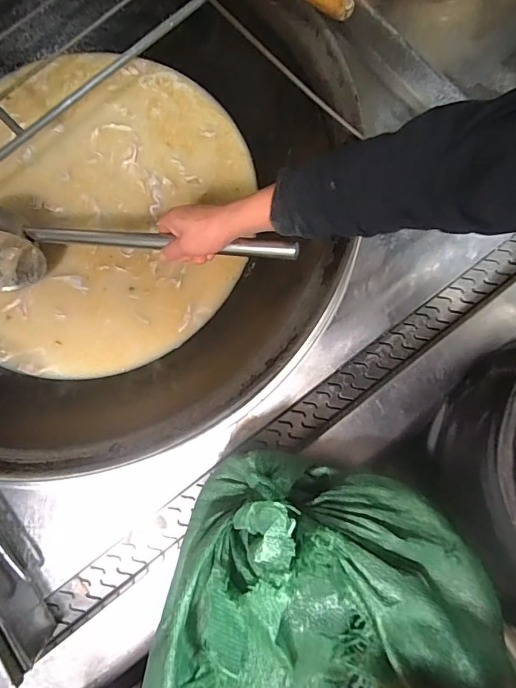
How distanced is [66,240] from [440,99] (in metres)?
0.659

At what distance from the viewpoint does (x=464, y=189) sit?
37.9 cm

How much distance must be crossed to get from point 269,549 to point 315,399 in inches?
12.09

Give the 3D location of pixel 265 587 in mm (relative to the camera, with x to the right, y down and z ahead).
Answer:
(1, 204, 395)

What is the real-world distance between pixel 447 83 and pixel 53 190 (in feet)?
2.414

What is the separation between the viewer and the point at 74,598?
621 mm

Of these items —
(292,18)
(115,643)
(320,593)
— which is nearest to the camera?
(320,593)

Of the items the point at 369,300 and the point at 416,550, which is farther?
the point at 369,300

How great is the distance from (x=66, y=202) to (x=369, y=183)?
628 millimetres

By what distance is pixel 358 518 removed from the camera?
49.5 centimetres

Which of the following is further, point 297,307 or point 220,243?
point 297,307

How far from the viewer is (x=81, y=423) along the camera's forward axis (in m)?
0.635

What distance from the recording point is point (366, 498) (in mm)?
513

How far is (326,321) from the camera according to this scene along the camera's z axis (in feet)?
2.310

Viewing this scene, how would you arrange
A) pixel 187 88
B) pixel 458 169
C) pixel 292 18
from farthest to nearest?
pixel 187 88, pixel 292 18, pixel 458 169

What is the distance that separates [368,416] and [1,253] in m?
0.686

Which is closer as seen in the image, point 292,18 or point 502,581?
point 502,581

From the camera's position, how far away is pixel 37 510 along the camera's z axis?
623mm

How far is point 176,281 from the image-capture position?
0.807 m

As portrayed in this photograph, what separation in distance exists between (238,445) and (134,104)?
0.718m

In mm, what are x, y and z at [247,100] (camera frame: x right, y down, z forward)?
(-27, -510, 863)

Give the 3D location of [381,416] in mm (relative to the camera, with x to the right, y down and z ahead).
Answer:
(164, 95, 650)

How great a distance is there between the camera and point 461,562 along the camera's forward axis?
1.614 feet
